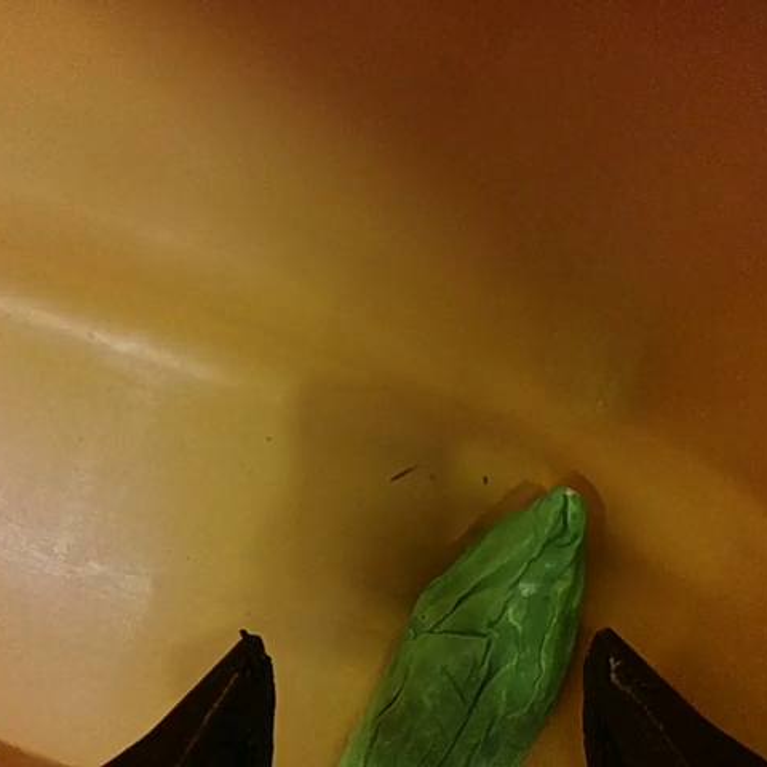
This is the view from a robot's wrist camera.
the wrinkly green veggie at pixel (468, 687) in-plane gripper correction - Right by 0.3 inches, then down by 0.5 inches.
